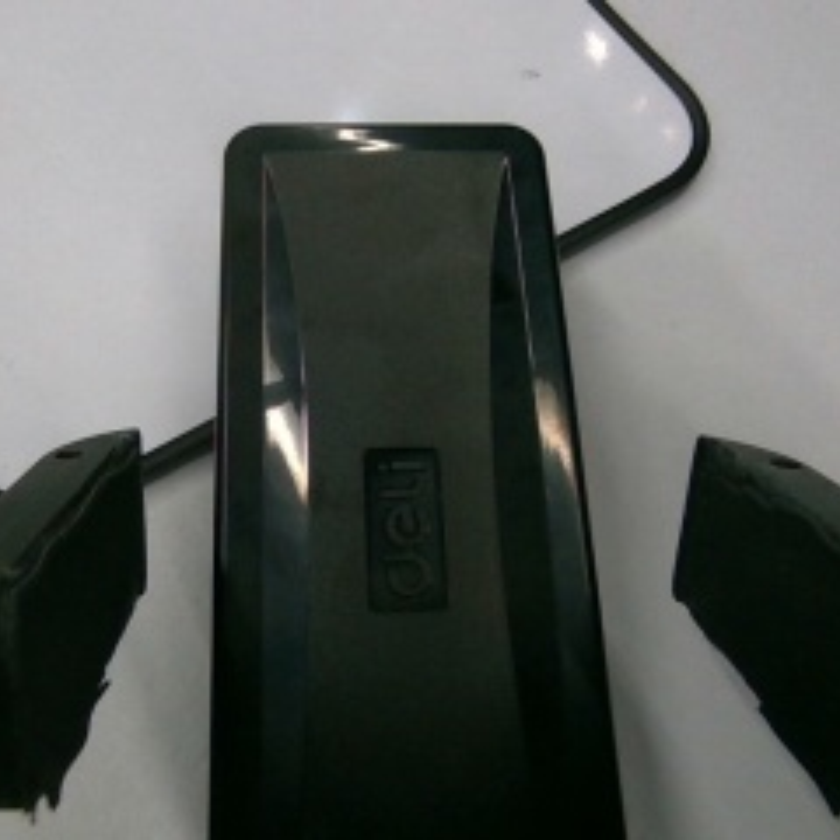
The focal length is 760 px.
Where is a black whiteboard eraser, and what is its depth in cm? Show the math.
Pixel: (400, 474)
Edge pixels: (218, 483), (582, 483)
Apparent span = 582 − 218 = 364 px
Physical span ≈ 4.7 cm
Distance = focal length × physical span / apparent span = 760 × 4.7 / 364 = 9.8 cm
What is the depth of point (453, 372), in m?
0.103
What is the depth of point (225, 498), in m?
0.099
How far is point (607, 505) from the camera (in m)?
0.128
